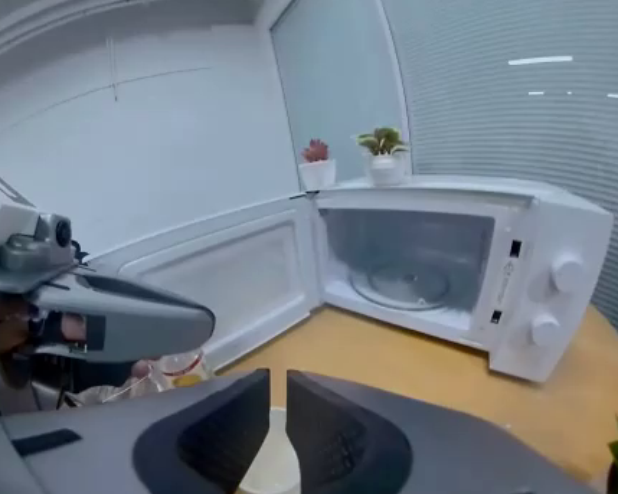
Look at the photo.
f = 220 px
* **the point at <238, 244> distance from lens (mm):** 321
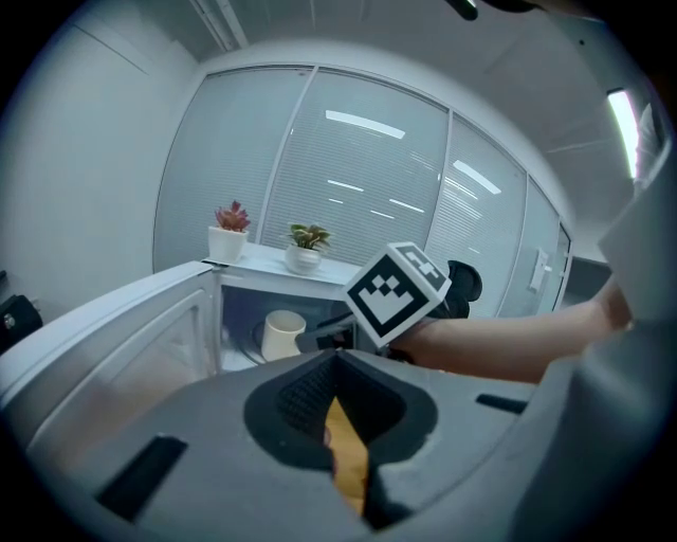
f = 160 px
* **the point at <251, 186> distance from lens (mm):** 905
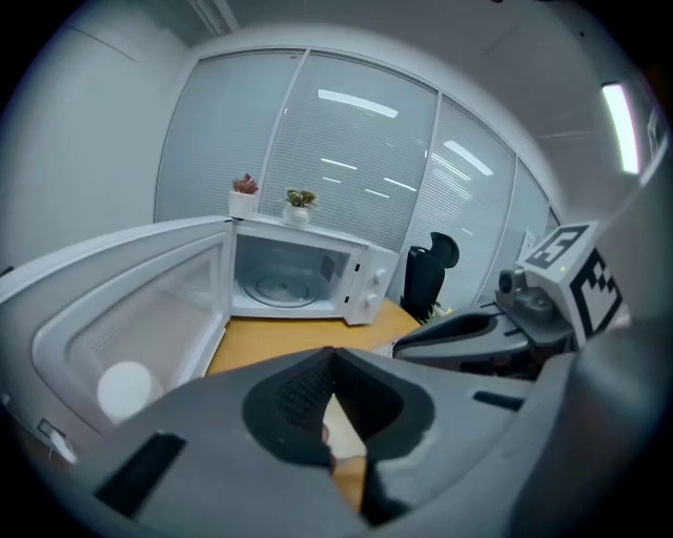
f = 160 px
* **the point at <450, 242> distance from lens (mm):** 741
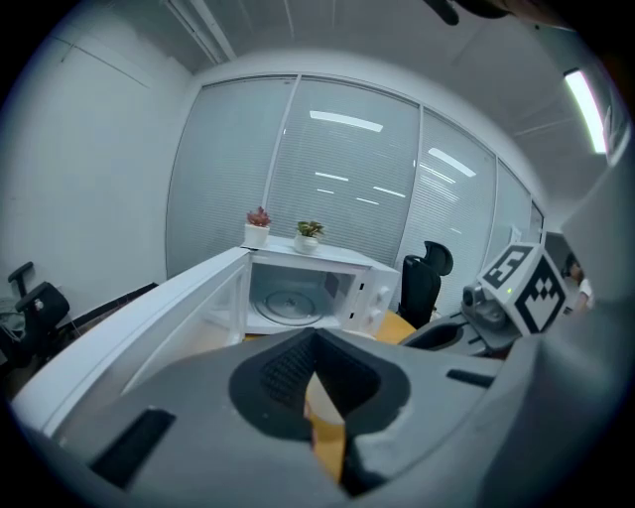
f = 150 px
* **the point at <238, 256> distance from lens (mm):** 241
